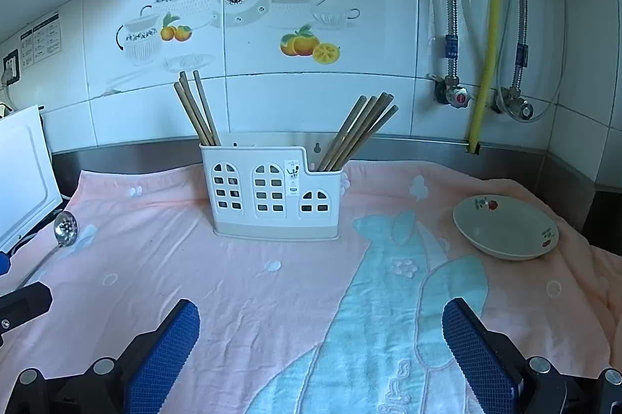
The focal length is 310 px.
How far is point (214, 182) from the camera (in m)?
0.413
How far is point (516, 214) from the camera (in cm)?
46.1
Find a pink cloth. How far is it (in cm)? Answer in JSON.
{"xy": [148, 250], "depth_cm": 41.4}
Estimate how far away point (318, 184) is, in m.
0.405
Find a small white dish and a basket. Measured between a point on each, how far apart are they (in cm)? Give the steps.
Small white dish: pixel (504, 227), depth ≈ 44.9 cm
Basket: pixel (265, 193), depth ≈ 41.1 cm
Offset across the image ≈ 38.6 cm
Depth offset = 44.9 - 41.1 = 3.8 cm
Distance = √(offset across the image² + depth offset²) = √(38.6² + 3.8²) = 38.8 cm
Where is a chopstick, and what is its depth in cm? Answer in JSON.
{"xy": [362, 101], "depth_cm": 31.4}
